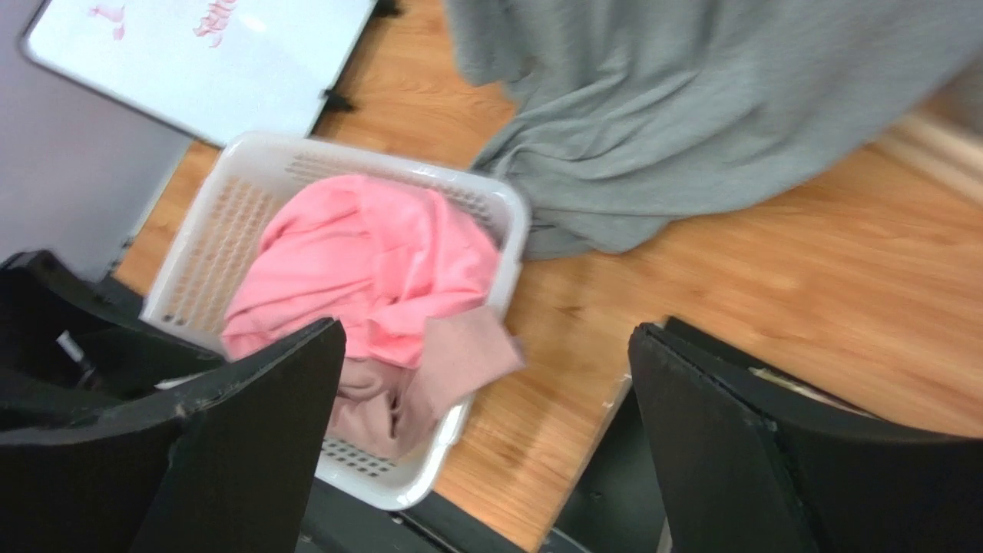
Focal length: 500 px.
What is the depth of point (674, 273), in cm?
43.6
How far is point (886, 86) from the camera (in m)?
0.303
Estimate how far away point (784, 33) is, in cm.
29.7
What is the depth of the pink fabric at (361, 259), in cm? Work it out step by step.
Physical size ≈ 15.9 cm
Endpoints: (357, 357), (366, 176)
Size in pixels = √((366 - 357)² + (357 - 176)²) = 181 px
Distance = focal length × physical size / size in pixels = 500 × 15.9 / 181 = 43.9 cm
